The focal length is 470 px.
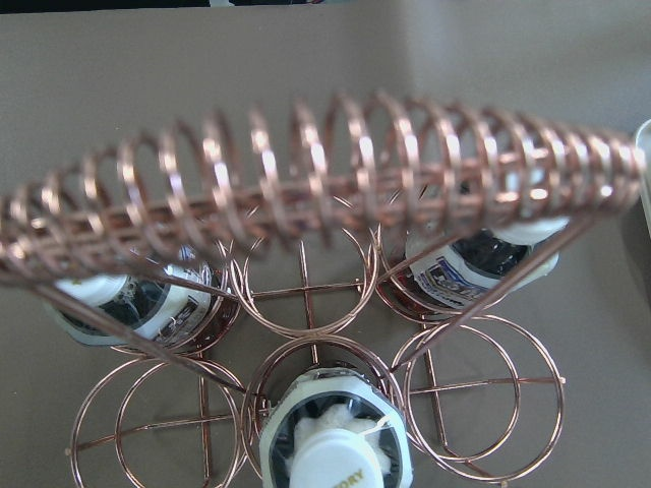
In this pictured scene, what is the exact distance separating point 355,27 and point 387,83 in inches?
2.64

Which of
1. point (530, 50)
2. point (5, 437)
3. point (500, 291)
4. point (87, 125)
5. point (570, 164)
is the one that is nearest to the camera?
point (570, 164)

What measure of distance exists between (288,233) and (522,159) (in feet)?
0.210

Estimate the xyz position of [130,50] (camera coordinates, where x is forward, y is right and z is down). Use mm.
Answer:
(438, -181, -182)

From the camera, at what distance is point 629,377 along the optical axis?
1.220 feet

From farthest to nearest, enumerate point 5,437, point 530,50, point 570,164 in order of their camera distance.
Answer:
point 530,50 → point 5,437 → point 570,164

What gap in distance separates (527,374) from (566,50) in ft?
1.014

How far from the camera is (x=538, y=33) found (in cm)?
45.7

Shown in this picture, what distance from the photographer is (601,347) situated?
378 millimetres

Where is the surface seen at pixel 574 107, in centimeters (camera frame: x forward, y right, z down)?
(43.6, 22.9, -12.9)

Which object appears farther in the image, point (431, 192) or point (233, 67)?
point (233, 67)

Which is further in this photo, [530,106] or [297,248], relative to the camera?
[530,106]

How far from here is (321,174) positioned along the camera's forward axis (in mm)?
114

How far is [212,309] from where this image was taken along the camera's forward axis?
31.9 cm

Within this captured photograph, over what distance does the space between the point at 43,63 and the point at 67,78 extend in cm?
2.9

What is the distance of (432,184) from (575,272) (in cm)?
32.0

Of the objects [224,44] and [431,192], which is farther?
[224,44]

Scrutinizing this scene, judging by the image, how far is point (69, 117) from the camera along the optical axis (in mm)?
418

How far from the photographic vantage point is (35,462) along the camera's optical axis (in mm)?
343

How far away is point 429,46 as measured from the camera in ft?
1.473

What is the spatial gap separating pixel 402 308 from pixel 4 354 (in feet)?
1.020

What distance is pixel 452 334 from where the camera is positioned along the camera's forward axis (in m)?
0.377

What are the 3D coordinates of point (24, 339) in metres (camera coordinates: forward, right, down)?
(0.366, -0.234, 0.072)
